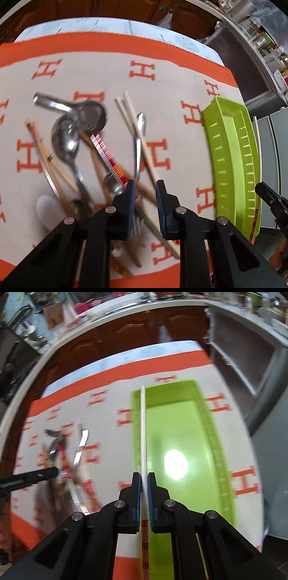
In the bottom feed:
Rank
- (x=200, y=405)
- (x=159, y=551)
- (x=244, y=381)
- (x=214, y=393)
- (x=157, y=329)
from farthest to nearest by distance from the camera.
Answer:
(x=157, y=329)
(x=244, y=381)
(x=214, y=393)
(x=200, y=405)
(x=159, y=551)

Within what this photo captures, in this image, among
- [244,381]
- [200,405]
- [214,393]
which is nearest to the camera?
[200,405]

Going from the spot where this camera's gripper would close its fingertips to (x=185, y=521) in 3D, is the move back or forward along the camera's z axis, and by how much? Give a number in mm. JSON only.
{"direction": "back", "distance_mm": 67}

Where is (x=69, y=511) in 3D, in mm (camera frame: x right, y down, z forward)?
(-150, 148, 210)

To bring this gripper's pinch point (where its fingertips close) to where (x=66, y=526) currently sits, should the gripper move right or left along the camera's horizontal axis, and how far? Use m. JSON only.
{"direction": "left", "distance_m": 0.040}

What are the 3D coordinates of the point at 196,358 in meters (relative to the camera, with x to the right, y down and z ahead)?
(0.140, -0.210, 0.304)

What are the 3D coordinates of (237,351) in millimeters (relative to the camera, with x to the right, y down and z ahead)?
(479, -443, 472)

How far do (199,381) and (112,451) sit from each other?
23.7 centimetres

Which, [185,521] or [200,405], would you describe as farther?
[200,405]

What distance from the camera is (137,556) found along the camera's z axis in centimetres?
15.1

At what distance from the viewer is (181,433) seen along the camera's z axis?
22.6 cm

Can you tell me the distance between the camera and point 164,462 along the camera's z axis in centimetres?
21.1

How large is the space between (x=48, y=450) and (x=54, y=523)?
0.627 feet

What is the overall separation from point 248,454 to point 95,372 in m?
0.48

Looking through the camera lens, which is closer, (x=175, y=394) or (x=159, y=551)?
(x=159, y=551)

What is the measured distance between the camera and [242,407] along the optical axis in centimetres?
61.4

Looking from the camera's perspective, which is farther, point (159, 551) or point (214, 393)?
point (214, 393)

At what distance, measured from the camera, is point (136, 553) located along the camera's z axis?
0.505ft

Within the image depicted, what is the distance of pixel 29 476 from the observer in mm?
117

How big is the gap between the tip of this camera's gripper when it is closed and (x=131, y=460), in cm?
10.5

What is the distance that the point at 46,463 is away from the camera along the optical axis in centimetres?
27.8

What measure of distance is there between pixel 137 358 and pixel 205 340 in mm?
758

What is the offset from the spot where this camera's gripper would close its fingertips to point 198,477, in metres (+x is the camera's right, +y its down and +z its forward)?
(0.082, 0.018, 0.059)

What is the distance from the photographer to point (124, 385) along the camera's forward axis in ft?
1.07

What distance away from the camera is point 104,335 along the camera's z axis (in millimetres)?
710

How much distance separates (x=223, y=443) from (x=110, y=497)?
0.688ft

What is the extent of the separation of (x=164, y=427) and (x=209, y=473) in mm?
110
